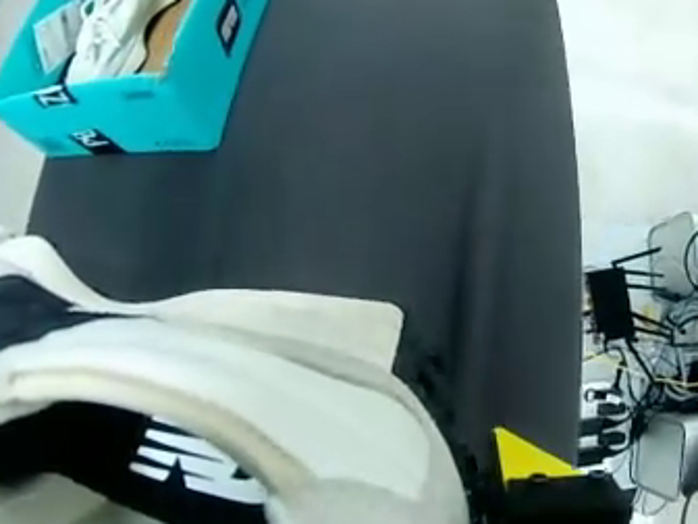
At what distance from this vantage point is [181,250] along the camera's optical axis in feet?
1.503

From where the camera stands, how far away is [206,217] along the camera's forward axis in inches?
18.25

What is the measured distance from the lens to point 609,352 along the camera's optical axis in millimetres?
1015

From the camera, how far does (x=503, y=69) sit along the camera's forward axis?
48.0cm

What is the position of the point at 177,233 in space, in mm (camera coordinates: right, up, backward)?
(-193, 32, -463)

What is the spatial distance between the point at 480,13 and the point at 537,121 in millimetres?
181

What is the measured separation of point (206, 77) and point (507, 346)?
41.4 cm

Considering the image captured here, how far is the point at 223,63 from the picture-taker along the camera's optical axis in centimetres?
44.2

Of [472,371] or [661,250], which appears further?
[661,250]

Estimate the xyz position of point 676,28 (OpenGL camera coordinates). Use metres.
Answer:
(1.404, 1.114, -1.365)

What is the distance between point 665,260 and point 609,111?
65.5cm

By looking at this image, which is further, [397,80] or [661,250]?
[661,250]

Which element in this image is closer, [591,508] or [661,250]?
[591,508]

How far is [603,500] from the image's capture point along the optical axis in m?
0.062

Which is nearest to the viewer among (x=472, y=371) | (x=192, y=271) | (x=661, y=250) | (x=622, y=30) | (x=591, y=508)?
(x=591, y=508)

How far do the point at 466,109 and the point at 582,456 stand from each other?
3.080ft

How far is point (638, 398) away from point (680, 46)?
1.544 m

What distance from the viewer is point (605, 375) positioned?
1.006 m

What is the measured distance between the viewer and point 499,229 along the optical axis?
439 mm

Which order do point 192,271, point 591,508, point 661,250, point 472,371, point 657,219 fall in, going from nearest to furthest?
point 591,508, point 472,371, point 192,271, point 661,250, point 657,219

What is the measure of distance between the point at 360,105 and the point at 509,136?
174 mm

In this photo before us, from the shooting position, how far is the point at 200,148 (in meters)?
0.475

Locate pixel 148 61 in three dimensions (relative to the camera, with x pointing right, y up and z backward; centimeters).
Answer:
(-28.6, 26.5, -50.6)
